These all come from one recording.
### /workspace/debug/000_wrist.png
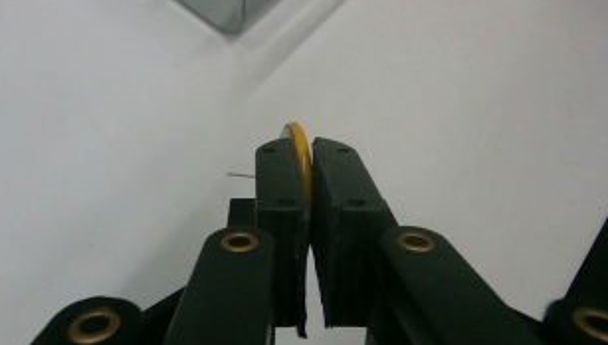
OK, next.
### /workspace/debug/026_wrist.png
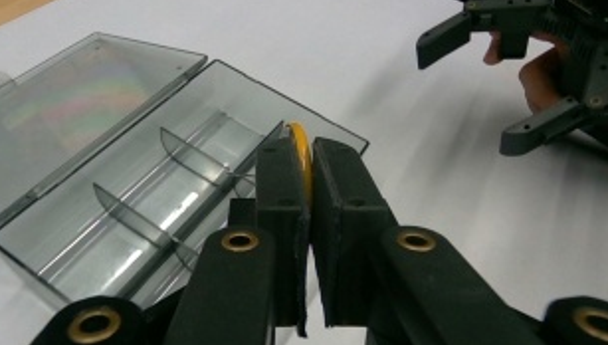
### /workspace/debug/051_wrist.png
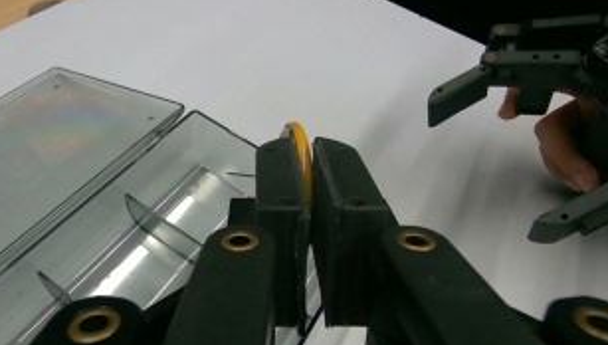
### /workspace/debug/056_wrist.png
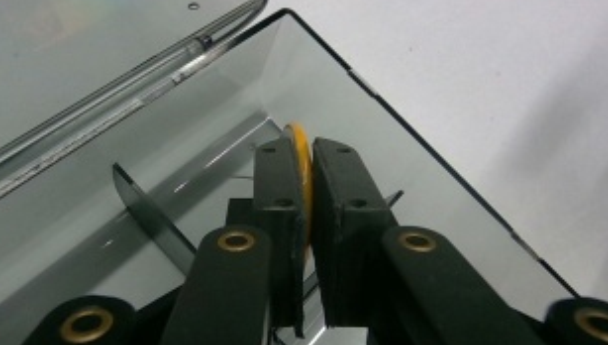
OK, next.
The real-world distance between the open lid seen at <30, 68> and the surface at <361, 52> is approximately 128 millimetres.
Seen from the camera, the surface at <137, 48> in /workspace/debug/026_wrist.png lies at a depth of 363 millimetres.
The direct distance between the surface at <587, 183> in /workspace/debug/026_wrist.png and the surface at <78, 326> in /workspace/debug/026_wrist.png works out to 399 millimetres.
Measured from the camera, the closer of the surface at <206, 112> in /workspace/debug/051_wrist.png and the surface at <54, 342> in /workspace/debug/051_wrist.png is the surface at <54, 342> in /workspace/debug/051_wrist.png.
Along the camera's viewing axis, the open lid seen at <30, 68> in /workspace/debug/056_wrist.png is 138 millimetres out.
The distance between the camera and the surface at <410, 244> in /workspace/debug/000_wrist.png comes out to 79 millimetres.
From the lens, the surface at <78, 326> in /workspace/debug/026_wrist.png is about 58 millimetres away.
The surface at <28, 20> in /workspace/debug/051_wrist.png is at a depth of 335 millimetres.
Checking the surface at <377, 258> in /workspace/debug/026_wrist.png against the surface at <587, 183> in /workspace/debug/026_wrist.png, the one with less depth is the surface at <377, 258> in /workspace/debug/026_wrist.png.
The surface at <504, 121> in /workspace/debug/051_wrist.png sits 397 millimetres from the camera.
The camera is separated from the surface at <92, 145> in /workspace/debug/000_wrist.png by 191 millimetres.
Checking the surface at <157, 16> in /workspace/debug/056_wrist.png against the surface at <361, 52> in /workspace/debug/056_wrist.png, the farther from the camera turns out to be the surface at <361, 52> in /workspace/debug/056_wrist.png.
